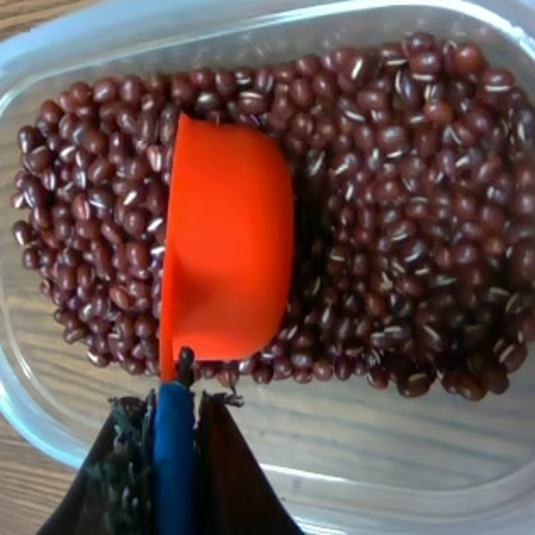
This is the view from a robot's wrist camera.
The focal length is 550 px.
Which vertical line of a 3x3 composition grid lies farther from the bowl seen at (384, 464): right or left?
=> Left
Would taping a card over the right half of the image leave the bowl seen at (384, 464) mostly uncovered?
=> No
